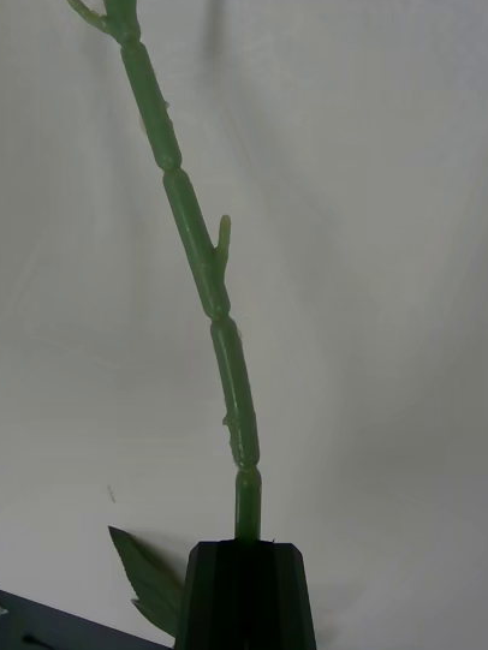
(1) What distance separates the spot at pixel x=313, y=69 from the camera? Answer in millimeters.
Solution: Roughly 129 mm.
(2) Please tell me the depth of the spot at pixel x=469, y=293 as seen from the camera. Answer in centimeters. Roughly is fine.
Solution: Roughly 15 cm.
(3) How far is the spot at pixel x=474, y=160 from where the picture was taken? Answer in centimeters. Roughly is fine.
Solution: Roughly 13 cm.
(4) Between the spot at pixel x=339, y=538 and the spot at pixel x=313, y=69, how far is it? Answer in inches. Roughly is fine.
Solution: Roughly 8 in.
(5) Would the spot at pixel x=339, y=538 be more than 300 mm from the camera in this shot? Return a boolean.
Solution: False
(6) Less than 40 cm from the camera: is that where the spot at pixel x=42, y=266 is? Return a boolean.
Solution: True
